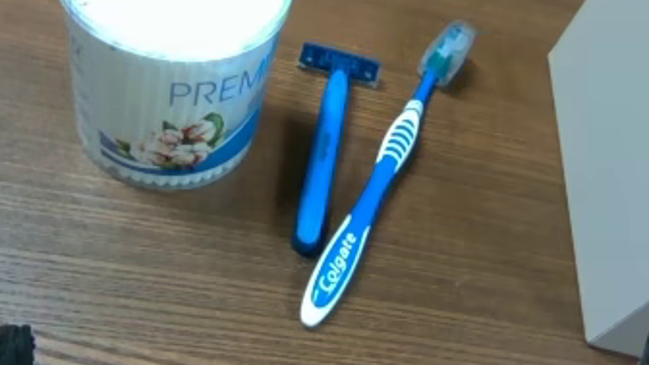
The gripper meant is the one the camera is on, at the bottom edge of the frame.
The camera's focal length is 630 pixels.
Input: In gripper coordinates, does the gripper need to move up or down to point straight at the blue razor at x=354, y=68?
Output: For pointing at the blue razor at x=354, y=68, the required vertical shift in the tool frame is down.
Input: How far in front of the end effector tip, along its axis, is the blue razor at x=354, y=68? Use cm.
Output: I'd say 22.6 centimeters.
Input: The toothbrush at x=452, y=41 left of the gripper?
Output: No.
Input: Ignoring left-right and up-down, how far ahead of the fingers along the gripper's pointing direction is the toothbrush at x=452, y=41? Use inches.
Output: Around 9.4 inches to go.
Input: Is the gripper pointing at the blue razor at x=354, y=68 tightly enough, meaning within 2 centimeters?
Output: No.
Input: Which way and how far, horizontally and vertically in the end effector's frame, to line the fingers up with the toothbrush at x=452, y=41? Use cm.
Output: Shift 5.7 centimeters to the right and 2.5 centimeters down.
